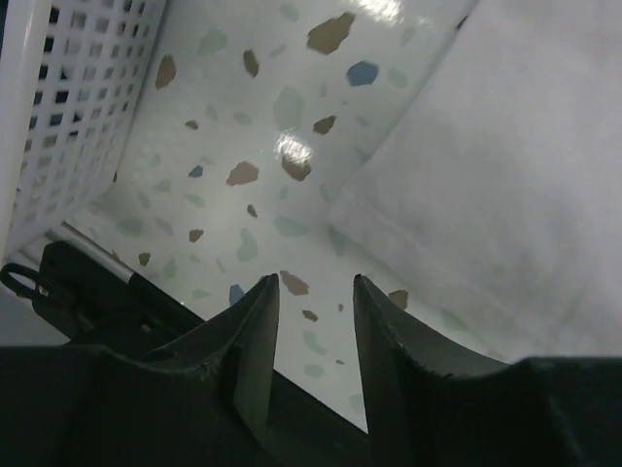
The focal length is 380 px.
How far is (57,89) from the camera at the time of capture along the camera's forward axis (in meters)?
0.151

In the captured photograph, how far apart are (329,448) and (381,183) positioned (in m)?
0.183

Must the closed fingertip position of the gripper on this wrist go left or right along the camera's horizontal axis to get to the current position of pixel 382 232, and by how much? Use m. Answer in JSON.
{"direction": "right", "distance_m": 0.036}

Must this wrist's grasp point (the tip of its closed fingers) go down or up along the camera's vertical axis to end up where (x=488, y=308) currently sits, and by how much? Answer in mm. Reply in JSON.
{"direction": "down", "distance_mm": 19}

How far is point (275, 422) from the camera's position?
10.54 inches

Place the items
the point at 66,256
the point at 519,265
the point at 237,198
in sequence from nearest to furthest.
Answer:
the point at 519,265
the point at 237,198
the point at 66,256

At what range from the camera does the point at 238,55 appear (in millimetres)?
206

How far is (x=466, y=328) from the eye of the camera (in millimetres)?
210

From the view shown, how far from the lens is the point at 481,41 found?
0.171 m

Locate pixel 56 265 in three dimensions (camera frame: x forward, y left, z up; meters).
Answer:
(0.280, 0.194, -0.019)

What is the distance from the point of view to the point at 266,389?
0.110 metres

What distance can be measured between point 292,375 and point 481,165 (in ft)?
0.572

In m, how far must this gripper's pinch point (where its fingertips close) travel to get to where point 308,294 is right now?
0.087

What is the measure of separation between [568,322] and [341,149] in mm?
147

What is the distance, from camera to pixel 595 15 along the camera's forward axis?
15.6cm

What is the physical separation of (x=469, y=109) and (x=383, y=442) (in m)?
0.156

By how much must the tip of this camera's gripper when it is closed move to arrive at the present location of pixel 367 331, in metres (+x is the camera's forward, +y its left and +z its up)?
(-0.048, -0.014, -0.007)

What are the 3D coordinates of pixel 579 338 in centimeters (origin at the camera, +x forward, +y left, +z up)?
(19.4, -13.4, -5.0)

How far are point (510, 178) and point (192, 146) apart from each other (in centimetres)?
17.7

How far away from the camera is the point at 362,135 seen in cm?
19.8

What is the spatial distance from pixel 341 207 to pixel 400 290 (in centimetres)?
5.7

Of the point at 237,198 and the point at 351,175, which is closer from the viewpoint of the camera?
the point at 351,175

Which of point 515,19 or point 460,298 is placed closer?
point 515,19

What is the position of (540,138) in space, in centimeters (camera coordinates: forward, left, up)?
(17.4, -10.2, 4.6)

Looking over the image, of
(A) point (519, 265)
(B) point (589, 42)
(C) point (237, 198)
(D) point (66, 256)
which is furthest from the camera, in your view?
(D) point (66, 256)

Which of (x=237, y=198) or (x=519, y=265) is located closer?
(x=519, y=265)

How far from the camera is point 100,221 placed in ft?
0.883
